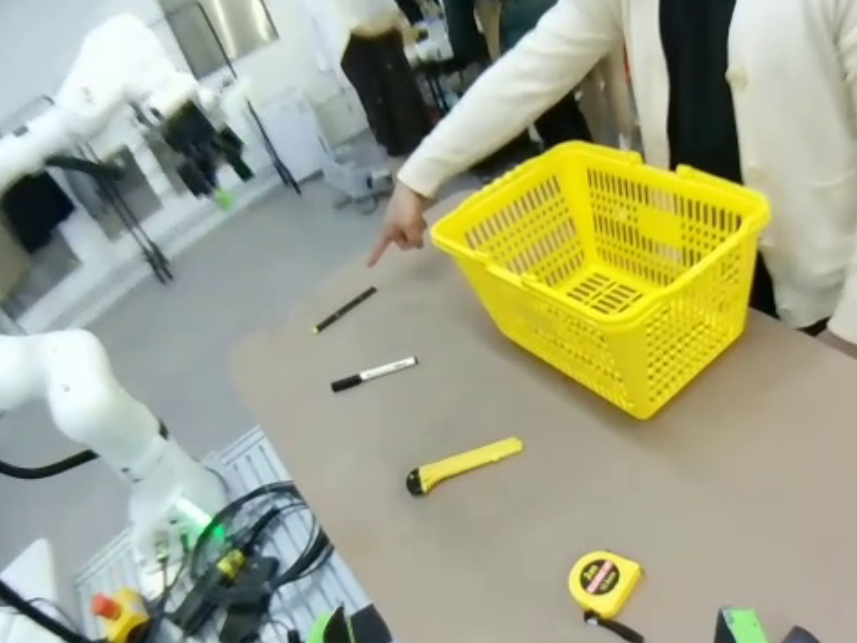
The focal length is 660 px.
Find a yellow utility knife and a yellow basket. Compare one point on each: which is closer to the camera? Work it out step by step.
Yellow utility knife: at (423, 477), depth ≈ 76.5 cm
Yellow basket: at (608, 260), depth ≈ 93.5 cm
Compare the depths: 76.5 < 93.5
Answer: yellow utility knife
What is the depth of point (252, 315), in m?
3.048
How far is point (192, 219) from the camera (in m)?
3.940
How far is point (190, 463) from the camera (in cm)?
101.5
